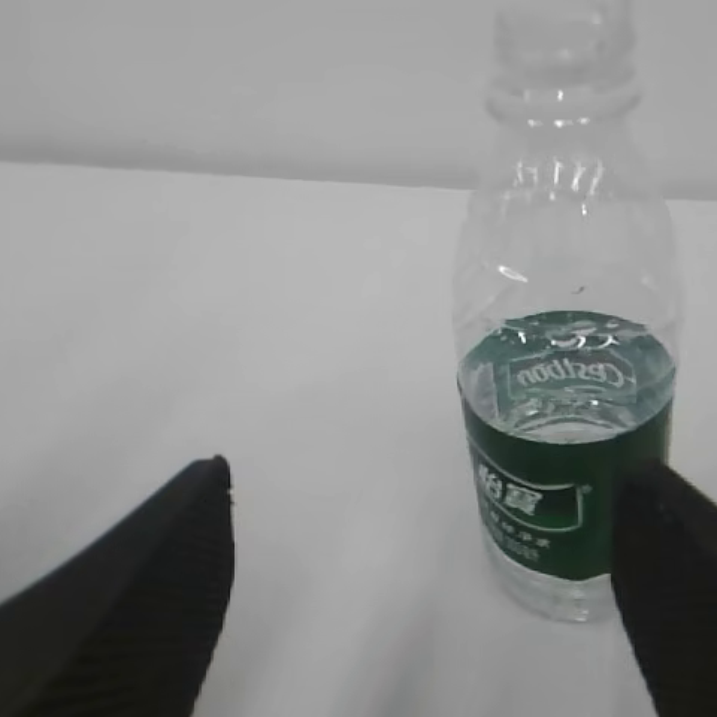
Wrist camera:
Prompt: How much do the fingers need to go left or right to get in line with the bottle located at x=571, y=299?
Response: right by 3.6 cm

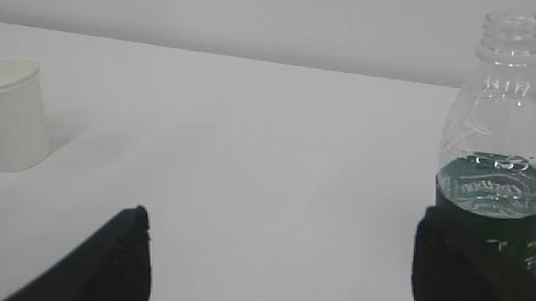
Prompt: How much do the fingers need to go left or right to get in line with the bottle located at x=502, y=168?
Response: right by 10.9 cm

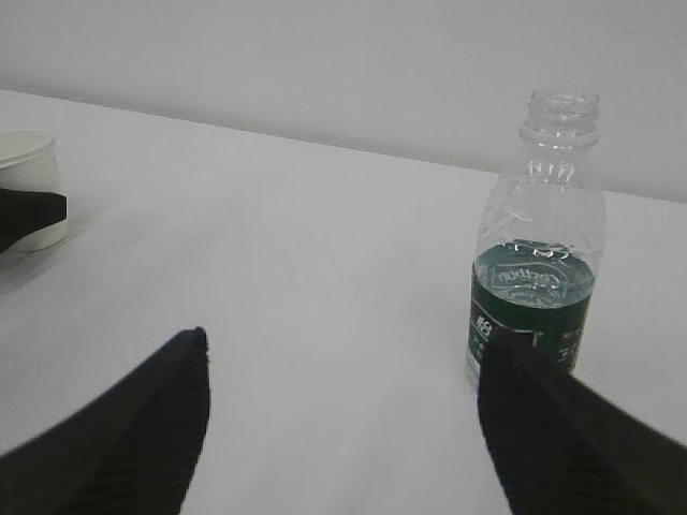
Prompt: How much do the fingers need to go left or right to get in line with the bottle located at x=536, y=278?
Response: right by 9.2 cm

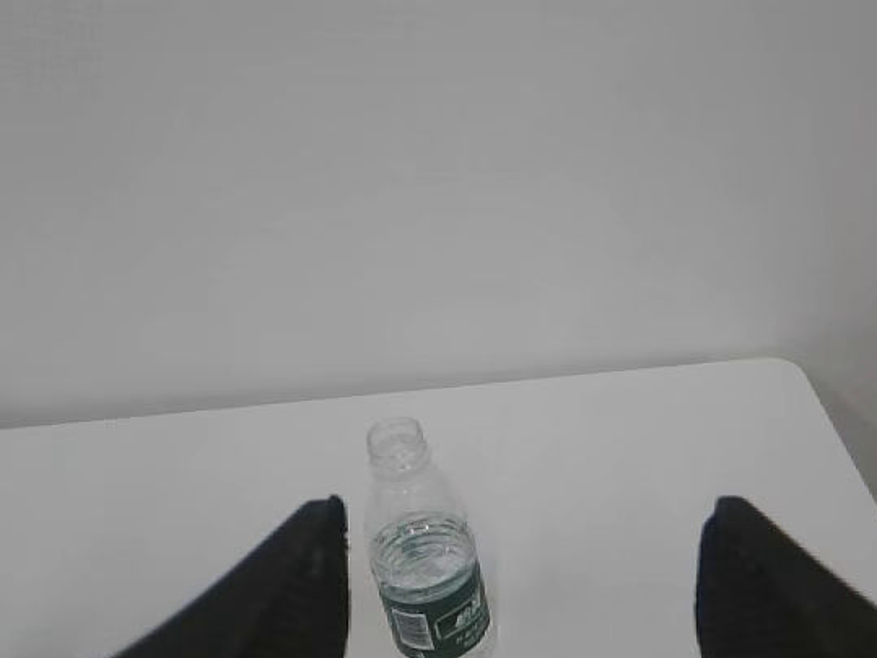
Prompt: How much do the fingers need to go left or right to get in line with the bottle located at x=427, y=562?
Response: left by 4.4 cm

